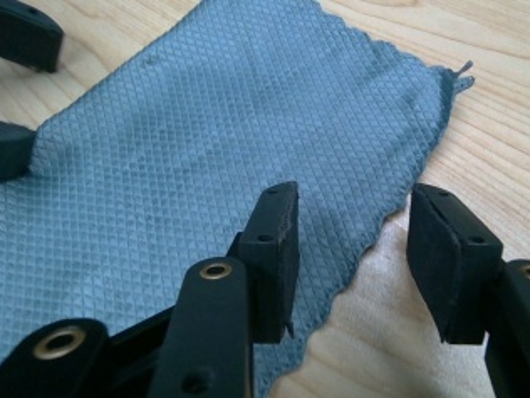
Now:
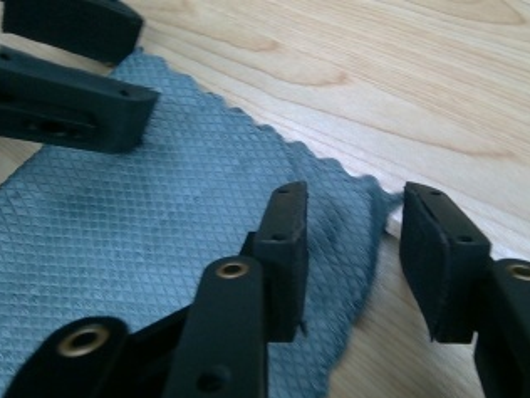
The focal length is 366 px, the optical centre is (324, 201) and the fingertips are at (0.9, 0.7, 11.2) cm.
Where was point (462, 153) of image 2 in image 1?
[516, 57]
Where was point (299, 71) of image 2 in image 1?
out of view
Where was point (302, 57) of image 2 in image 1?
out of view
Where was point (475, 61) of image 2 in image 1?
out of view
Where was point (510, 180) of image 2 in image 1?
out of view
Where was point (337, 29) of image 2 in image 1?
out of view
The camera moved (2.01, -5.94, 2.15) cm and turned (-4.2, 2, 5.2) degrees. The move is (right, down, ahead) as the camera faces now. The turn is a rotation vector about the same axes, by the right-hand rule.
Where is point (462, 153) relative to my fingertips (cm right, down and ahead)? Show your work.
Same point in image 1: (516, 57)
Lens distortion: small
With the camera's turn undone = (516, 57) rotated by (4.2, -2, -5.2) degrees = (491, 11)
Parallax in y = 11 - 153 = -142 px
Pixels from centre = 11 - 201 = -190 px
Depth = (focal length * move down - pixels from centre * move ahead) / parallax = (366 * (-5.94) - (-190) * 2.15) / (-142) = (-2174.04 - (-408.5)) / (-142) = -1765.54 / (-142) = 12.4 cm
Right of the camera = (x - centre x) * depth / focal length = (462 - 324) * 12.4 / 366 = 4.7 cm
Down from the camera = (y - centre y) * depth / focal length = (153 - 201) * 12.4 / 366 = -1.6 cm
From the fingertips = (right, down, depth) - fingertips = (4.7, -1.6, 12.4) - (0.9, 0.7, 11.2) = (3.8, -2.3, 1.2) cm
Between the fingers? no
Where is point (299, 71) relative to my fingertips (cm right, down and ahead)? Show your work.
Same point in image 1: out of view, so can't triangulate
Depth ~ 14.2 cm
Right of the camera = (x - centre x) * depth / focal length = (299 - 324) * 14.2 / 366 = -1.0 cm
Down from the camera = (y - centre y) * depth / focal length = (71 - 201) * 14.2 / 366 = -5.0 cm
From the fingertips = (right, down, depth) - fingertips = (-1.0, -5.0, 14.2) - (0.9, 0.7, 11.2) = (-1.9, -5.7, 3.0) cm
Between the fingers? no
